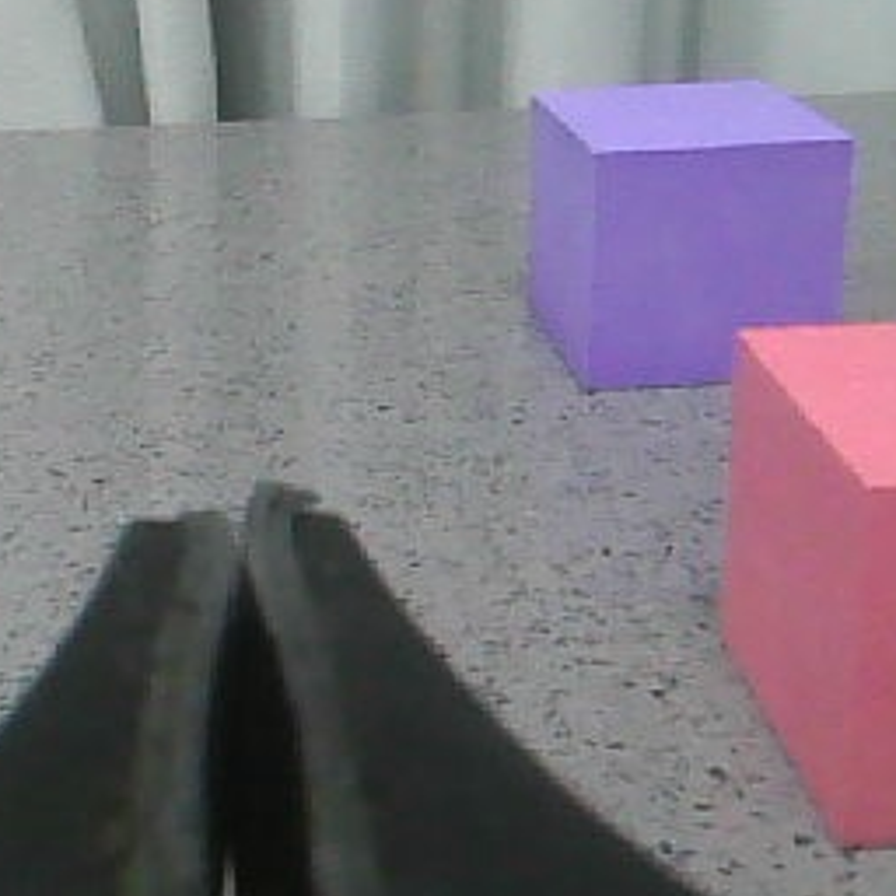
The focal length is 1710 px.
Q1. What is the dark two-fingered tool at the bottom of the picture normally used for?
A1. Gripping and picking things up.

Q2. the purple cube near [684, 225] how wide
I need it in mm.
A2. 78 millimetres

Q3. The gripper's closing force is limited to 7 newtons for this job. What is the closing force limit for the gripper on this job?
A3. The closing force is limited to 7 newtons.

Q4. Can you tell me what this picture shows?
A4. A dark gripper is held over a speckled grey surface with two coloured cubes on the right and pale curtain-like folds in the background.

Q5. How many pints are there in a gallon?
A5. There are 8 pints in a gallon.

